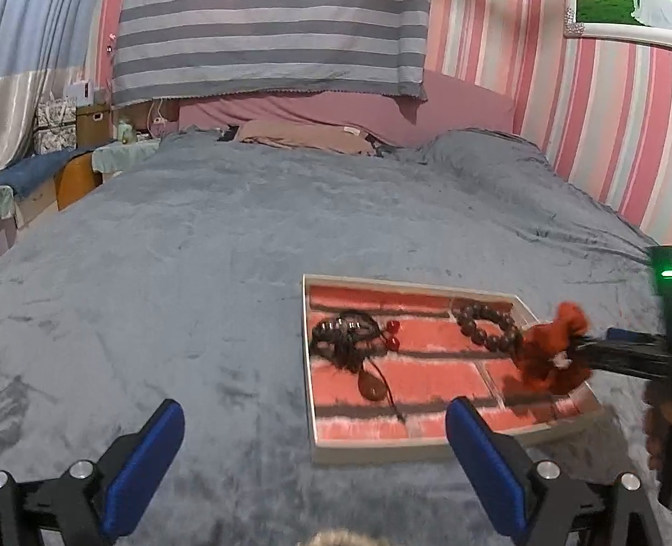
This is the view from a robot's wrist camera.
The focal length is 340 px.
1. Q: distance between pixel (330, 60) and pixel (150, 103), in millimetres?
Estimated: 1031 millimetres.
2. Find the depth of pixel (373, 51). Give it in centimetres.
Roughly 156.0 centimetres from the viewpoint.
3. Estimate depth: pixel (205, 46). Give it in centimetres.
That's 140.9 centimetres.
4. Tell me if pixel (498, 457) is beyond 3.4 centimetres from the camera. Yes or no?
Yes
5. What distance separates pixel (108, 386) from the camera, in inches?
9.7 inches, roughly.
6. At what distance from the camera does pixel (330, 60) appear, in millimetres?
Pixel (330, 60) sits about 1558 millimetres away.
